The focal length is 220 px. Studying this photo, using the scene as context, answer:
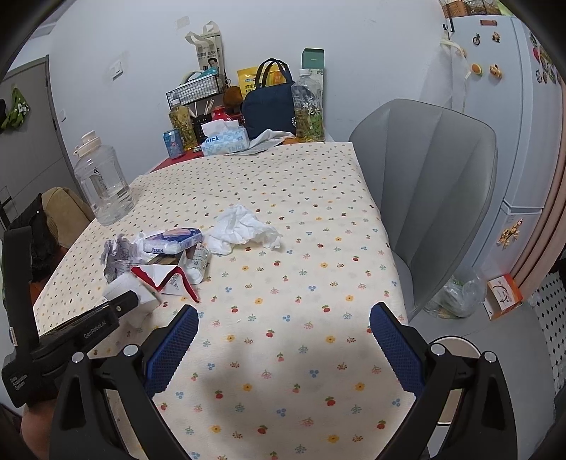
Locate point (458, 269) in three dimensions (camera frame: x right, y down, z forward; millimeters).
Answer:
(837, 127, 780)

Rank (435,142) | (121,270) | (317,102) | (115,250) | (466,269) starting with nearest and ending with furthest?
(115,250) < (121,270) < (435,142) < (317,102) < (466,269)

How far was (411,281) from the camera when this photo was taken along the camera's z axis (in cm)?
53.4

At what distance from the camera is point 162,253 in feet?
0.756

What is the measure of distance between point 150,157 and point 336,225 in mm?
1241

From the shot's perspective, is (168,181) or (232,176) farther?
(168,181)

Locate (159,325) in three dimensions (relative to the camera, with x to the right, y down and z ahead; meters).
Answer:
(-0.134, 0.090, 0.197)

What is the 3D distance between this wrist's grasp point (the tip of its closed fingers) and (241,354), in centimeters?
8.3

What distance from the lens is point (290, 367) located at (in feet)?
0.517

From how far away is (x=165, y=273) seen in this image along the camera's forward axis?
215 mm

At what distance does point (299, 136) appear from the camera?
23.79 inches

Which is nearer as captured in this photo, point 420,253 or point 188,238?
point 188,238

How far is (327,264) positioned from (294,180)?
0.220 m

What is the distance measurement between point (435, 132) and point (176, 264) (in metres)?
0.654

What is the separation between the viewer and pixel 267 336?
0.182 m

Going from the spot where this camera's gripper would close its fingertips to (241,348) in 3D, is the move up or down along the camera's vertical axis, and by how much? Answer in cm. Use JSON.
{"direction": "down", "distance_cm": 5.7}

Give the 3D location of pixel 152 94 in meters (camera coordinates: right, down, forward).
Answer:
(-0.695, -0.788, 0.798)

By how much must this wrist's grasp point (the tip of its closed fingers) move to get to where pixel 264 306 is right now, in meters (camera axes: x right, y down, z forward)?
(-0.019, 0.026, 0.078)

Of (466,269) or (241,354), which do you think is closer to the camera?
(241,354)

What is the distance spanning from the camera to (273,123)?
0.632 metres

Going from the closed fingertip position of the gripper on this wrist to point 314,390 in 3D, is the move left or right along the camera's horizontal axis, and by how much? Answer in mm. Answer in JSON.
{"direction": "right", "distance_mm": 23}

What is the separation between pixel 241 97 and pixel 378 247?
3.013ft

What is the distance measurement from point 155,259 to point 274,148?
1.456 ft

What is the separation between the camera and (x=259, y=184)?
40.8 cm

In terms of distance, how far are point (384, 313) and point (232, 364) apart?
0.445 ft

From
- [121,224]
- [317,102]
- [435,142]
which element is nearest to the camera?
[121,224]

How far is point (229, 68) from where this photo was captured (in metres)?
0.752
